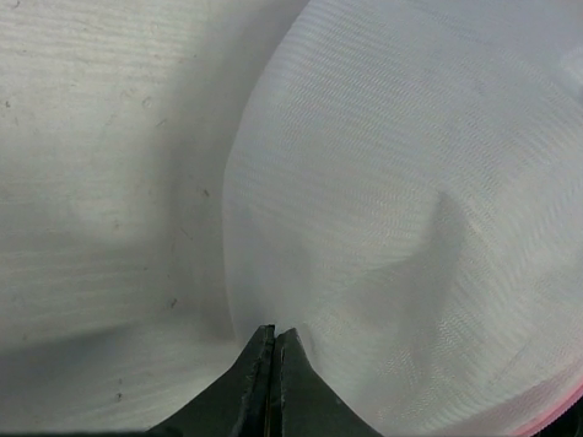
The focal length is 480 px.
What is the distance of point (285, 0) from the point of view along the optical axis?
17.8cm

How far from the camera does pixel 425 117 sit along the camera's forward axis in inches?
5.95

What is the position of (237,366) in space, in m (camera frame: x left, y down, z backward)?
(0.012, 0.033, -0.104)

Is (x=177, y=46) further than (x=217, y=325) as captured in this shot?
No

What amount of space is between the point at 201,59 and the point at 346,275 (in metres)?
0.085

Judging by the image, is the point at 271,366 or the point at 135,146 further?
the point at 135,146

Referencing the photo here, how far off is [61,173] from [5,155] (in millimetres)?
14

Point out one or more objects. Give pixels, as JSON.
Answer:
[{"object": "white mesh laundry bag", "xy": [451, 211]}]

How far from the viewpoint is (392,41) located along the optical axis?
0.162 m

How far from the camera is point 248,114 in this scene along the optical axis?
0.167 meters

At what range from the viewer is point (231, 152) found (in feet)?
0.557

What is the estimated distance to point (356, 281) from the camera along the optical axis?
14.9 cm

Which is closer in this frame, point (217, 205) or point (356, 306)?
point (356, 306)

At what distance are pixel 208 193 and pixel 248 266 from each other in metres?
0.030

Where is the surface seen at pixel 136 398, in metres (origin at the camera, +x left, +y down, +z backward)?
(0.054, 0.063, -0.164)

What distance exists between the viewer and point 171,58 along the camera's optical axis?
15.5 cm

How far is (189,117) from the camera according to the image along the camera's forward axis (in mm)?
161
